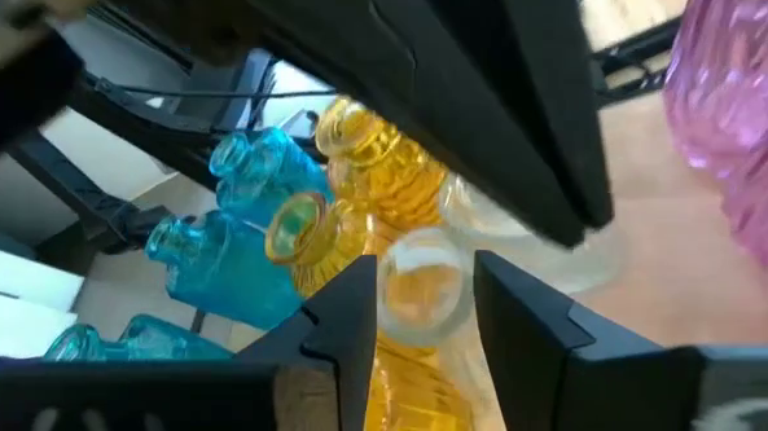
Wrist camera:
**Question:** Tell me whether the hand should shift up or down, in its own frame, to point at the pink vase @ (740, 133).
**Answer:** Move up.

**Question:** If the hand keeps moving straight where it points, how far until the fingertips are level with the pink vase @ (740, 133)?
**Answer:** Looks like 2.9 in.

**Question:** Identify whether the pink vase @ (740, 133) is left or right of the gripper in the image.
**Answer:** Right, judging by the image.

